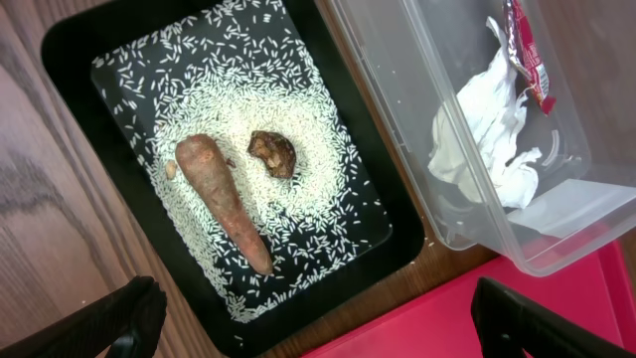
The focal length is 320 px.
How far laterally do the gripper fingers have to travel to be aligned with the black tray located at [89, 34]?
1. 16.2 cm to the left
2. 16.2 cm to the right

1. 16.2 cm to the left

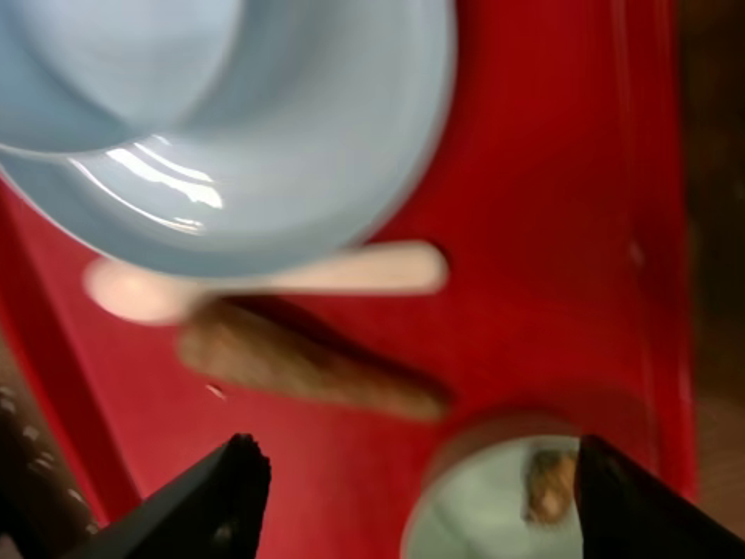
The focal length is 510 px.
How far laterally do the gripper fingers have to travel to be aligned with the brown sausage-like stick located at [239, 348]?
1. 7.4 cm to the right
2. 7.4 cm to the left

2. 7.4 cm to the left

